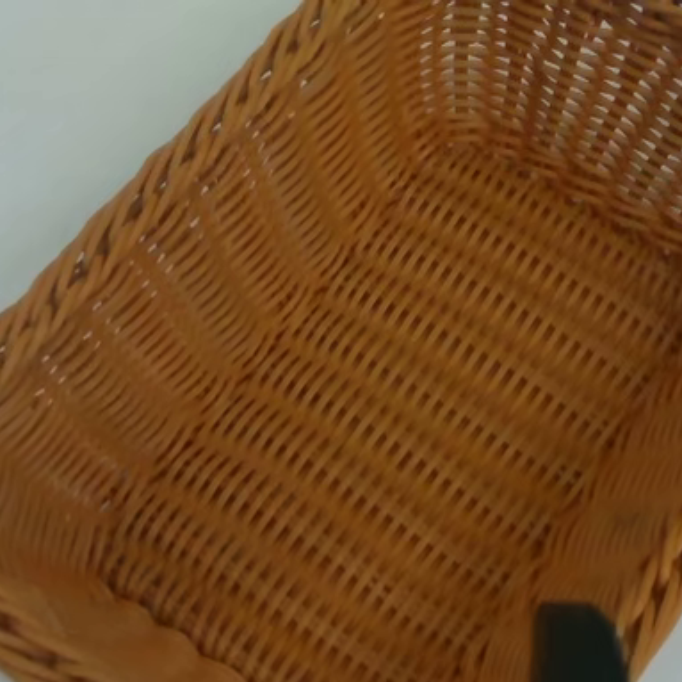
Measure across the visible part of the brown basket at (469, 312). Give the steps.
Actual span ≈ 24.0 cm
Opposite edges: (174, 140), (681, 606)
Span in the image = √((681 − 174)² + (606 − 140)²) = 689 px
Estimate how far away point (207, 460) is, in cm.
43.7
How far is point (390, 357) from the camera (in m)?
0.449
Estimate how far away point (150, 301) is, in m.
0.412
